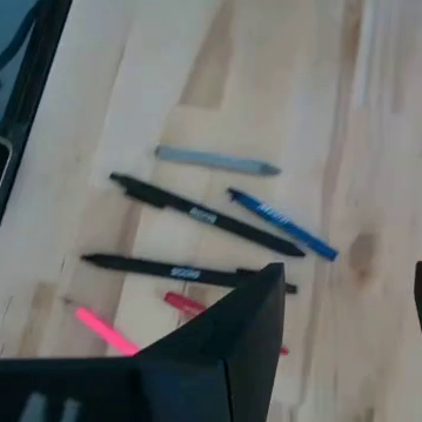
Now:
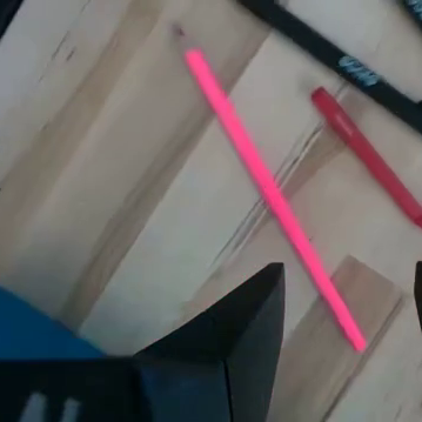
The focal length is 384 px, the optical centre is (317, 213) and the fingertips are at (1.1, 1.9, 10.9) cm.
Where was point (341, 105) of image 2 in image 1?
[187, 297]
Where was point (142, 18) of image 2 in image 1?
[43, 304]
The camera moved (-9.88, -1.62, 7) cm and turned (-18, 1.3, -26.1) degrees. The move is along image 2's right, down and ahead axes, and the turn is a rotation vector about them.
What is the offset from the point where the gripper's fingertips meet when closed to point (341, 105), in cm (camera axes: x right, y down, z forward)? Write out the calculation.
Match in image 1: (187, 297)
Lens distortion: small
Without the rotation = (187, 297) rotated by (18, -1.3, 26.1) degrees = (180, 111)
Parallax in x = 180 - 341 = -161 px
Pixels from centre = 180 - 317 = -137 px
Depth = (focal length * move right - pixels from centre * move ahead) / parallax = (384 * (-9.88) - (-137) * 7) / (-161) = (-3793.92 - (-959)) / (-161) = -2834.92 / (-161) = 17.6 cm
Right of the camera = (x - centre x) * depth / focal length = (341 - 317) * 17.6 / 384 = 1.1 cm
Down from the camera = (y - centre y) * depth / focal length = (105 - 213) * 17.6 / 384 = -5.0 cm
From the fingertips = (right, down, depth) - fingertips = (1.1, -5.0, 17.6) - (1.1, 1.9, 10.9) = (0.0, -6.9, 6.7) cm
Would the fingertips close on that exact spot? no
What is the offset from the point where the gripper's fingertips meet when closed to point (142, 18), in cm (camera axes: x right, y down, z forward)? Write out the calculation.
Match in image 1: (43, 304)
Lens distortion: small
Without the rotation = (43, 304) rotated by (18, -1.3, 26.1) degrees = (37, 49)
Parallax in x = 37 - 142 = -105 px
Pixels from centre = 37 - 317 = -280 px
Depth = (focal length * move right - pixels from centre * move ahead) / parallax = (384 * (-9.88) - (-280) * 7) / (-105) = (-3793.92 - (-1960)) / (-105) = -1833.92 / (-105) = 17.5 cm
Right of the camera ~ -8.1 cm
Down from the camera ~ -9.1 cm
From the fingertips = (right, down, depth) - fingertips = (-8.1, -9.1, 17.5) - (1.1, 1.9, 10.9) = (-9.2, -11.0, 6.6) cm
Would the fingertips close on that exact spot? no
